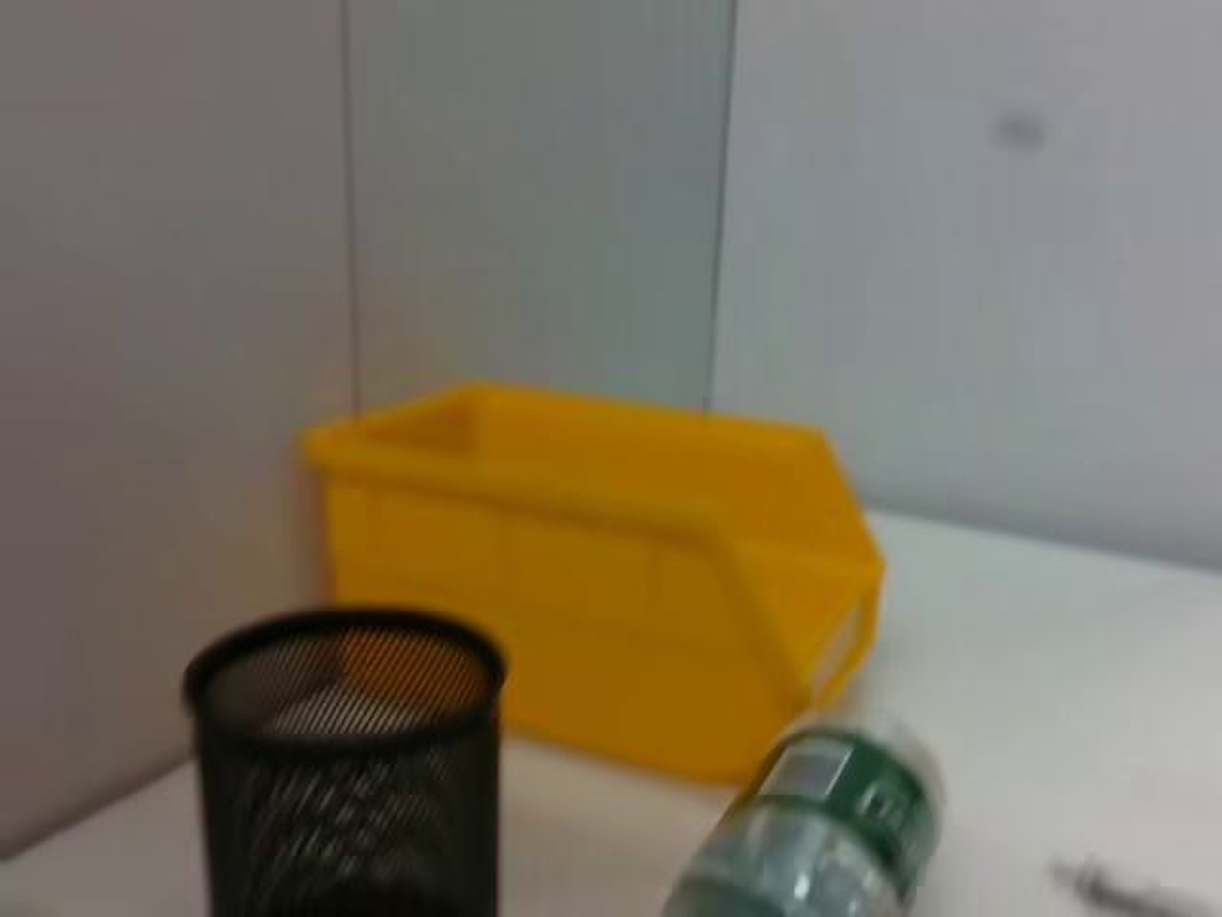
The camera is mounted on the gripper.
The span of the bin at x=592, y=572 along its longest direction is 24.3 centimeters.
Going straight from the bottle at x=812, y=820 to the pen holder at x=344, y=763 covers 13.4 centimeters.
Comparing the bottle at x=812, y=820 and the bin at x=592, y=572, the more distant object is the bin.
